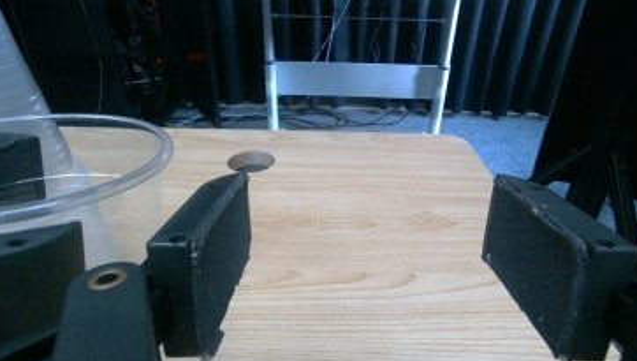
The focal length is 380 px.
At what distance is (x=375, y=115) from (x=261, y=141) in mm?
1771

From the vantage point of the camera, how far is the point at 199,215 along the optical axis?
0.263 ft

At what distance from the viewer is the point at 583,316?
2.57 inches

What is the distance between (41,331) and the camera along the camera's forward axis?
71mm

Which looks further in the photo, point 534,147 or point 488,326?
point 534,147

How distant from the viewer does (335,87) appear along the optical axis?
1721mm

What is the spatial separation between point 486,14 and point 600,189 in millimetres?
1148

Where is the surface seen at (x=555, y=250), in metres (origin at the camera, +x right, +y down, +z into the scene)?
(0.044, 0.013, 0.070)

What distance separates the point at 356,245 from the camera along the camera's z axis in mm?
290

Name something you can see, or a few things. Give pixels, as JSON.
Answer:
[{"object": "held cup", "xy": [55, 175]}]

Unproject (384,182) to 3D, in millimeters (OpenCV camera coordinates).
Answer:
(65, 2, 374)

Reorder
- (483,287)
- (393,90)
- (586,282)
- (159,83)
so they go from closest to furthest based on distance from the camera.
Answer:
(586,282), (483,287), (393,90), (159,83)

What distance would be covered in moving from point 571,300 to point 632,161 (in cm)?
138.7

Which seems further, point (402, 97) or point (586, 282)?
point (402, 97)

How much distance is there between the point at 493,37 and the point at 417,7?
43.3 cm

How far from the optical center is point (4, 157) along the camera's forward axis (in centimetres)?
12.3

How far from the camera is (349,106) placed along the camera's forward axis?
2265 mm

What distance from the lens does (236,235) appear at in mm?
96
